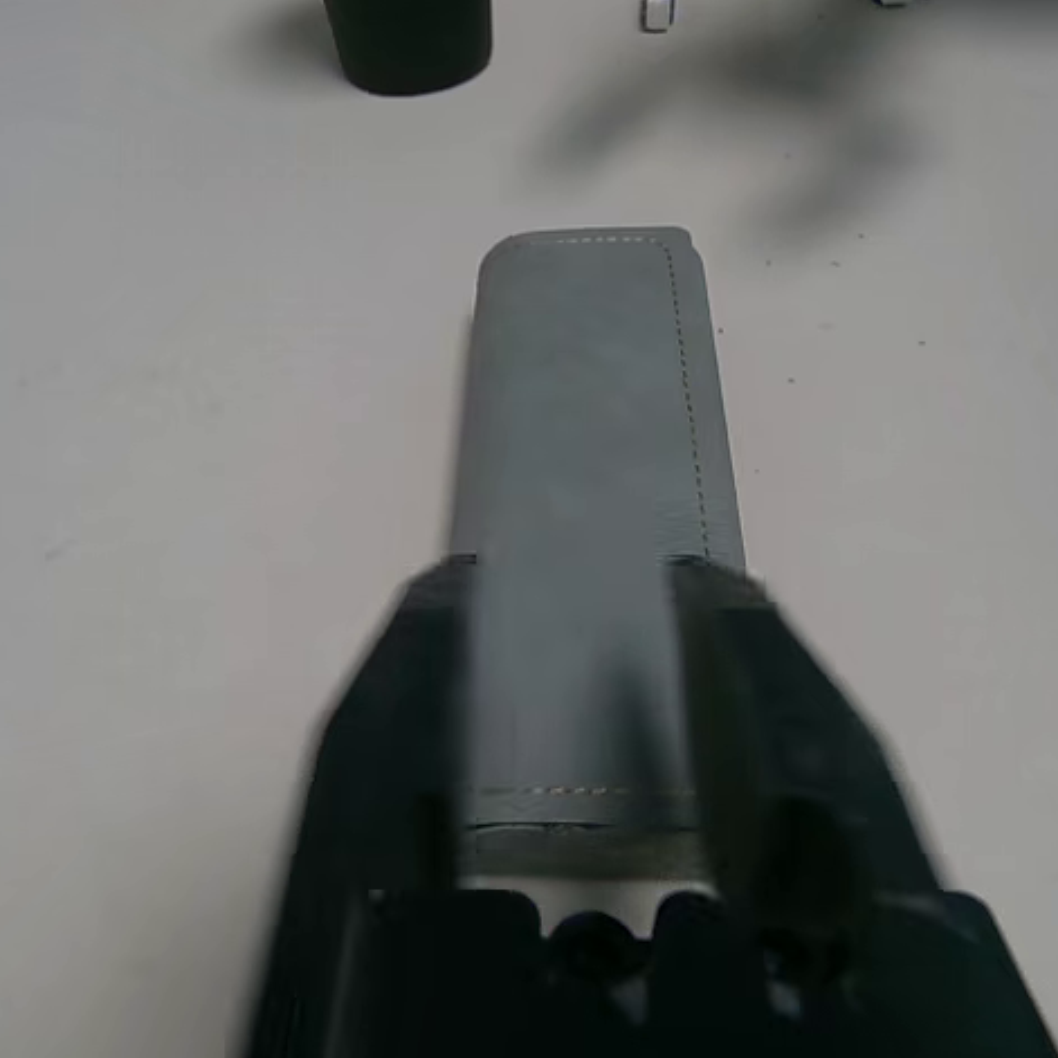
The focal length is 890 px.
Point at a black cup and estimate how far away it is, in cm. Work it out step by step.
Position in the image: (405, 41)
Endpoints: (335, 43), (490, 43)
Size in pixels = 490 - 335 = 155 px
Actual size ≈ 5.8 cm
Depth = focal length * actual size / size in pixels = 890 * 5.8 / 155 = 33.3 cm
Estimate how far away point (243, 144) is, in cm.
31.8
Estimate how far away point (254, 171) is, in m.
0.305
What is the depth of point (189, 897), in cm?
15.6
